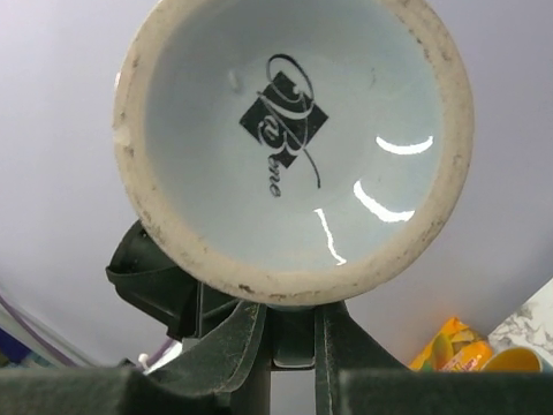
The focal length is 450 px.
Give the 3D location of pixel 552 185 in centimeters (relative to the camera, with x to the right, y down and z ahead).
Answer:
(43.2, -3.6, 67.3)

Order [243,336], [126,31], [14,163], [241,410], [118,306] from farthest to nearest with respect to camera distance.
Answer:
[118,306], [14,163], [126,31], [243,336], [241,410]

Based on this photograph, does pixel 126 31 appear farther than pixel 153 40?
Yes

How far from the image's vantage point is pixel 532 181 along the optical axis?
2.209 ft

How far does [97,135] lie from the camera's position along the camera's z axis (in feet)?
2.24

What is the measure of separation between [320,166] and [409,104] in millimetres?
20

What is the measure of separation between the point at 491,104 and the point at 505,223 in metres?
0.19

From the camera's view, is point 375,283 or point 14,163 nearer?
point 375,283

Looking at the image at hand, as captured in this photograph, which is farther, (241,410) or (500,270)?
(500,270)

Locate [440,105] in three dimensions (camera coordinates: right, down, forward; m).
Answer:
(0.030, -0.018, 0.081)

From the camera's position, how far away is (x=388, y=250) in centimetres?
8.2

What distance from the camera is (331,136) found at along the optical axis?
87mm

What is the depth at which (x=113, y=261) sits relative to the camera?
312 mm

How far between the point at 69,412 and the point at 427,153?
7.0 centimetres

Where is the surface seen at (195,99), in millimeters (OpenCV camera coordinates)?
(-15, -20, 87)

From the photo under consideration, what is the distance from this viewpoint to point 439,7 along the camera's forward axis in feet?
2.06

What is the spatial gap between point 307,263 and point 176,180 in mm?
28

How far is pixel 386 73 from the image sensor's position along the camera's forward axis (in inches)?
3.28

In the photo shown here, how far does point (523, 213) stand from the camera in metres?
0.69

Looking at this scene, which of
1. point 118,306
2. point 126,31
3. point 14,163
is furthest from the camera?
point 118,306

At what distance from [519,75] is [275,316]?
671mm

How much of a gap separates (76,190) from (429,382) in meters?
0.74

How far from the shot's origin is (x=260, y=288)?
82mm
